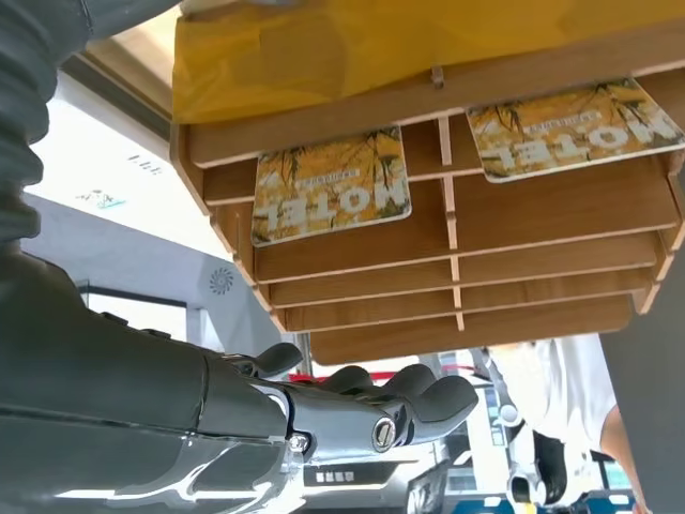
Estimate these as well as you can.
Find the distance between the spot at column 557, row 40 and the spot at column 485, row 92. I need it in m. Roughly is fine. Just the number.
0.03
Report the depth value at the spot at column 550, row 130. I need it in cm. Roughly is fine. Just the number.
14
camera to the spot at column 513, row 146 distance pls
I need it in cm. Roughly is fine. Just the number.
14
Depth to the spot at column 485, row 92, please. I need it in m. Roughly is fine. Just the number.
0.16
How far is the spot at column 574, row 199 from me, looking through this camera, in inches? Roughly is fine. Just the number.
9
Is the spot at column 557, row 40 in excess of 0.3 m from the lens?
no
